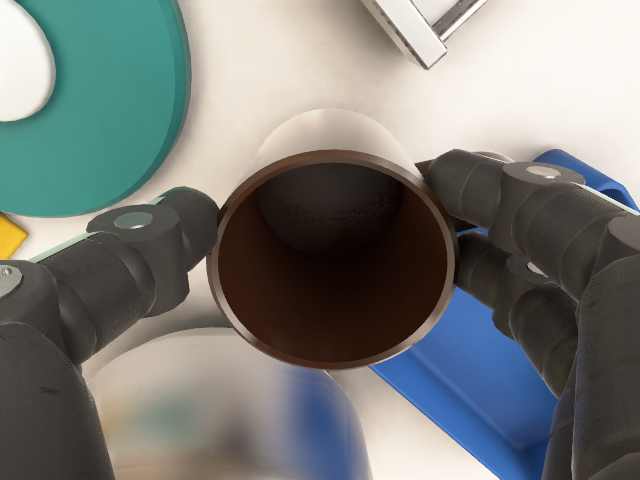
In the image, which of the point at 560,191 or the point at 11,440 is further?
the point at 560,191

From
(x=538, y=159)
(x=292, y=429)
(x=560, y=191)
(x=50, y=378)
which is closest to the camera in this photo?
(x=50, y=378)

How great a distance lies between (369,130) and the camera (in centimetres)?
17.4

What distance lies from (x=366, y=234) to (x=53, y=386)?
18.1 centimetres

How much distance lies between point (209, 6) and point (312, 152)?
0.139 meters

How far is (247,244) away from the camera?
19.6cm

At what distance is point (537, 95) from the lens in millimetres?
248

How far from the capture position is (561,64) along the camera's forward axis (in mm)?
241

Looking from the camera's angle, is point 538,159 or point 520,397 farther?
point 520,397

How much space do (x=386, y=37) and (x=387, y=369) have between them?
0.619 ft

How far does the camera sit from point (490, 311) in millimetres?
313

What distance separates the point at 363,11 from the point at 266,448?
22.2 cm

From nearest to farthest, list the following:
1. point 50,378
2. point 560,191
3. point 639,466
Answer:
1. point 639,466
2. point 50,378
3. point 560,191

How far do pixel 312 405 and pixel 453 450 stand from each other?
0.197 metres

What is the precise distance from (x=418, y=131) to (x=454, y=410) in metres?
0.199

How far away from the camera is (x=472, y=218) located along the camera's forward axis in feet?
0.441

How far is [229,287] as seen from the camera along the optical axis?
164 mm

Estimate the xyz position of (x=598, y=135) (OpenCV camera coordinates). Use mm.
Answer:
(161, -61, 259)

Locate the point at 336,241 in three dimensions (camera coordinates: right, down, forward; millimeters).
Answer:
(9, 1, 239)

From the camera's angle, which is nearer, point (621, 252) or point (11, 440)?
point (11, 440)

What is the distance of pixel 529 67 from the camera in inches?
9.49

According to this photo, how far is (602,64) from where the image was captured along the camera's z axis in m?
0.241

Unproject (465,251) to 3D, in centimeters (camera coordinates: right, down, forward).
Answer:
(5.0, 0.4, 15.2)
